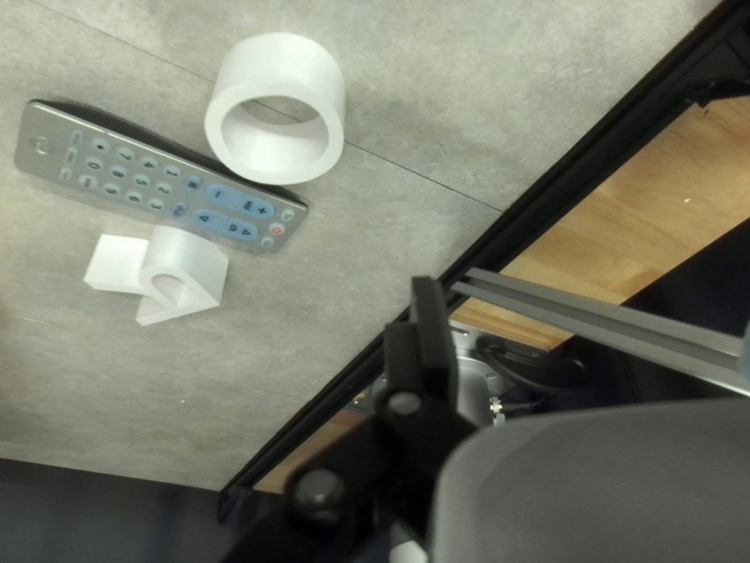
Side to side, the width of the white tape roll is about 6 cm.
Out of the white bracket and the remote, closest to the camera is the remote.
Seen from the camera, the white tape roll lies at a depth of 25 cm.
